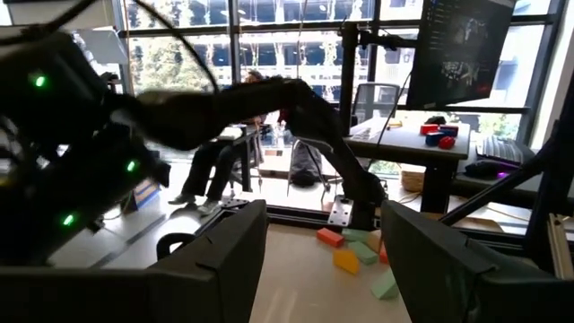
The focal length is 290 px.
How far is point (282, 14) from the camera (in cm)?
307.7
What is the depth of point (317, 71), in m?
3.181
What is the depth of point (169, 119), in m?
0.251
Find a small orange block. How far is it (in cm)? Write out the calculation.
Location: (332, 238)
Edges: (317, 231), (343, 243)
Size in pixels = √((343 - 317)² + (243 - 231)²) = 29 px
Physical size ≈ 6.7 cm
Depth = focal length × physical size / size in pixels = 290 × 6.7 / 29 = 67.0 cm
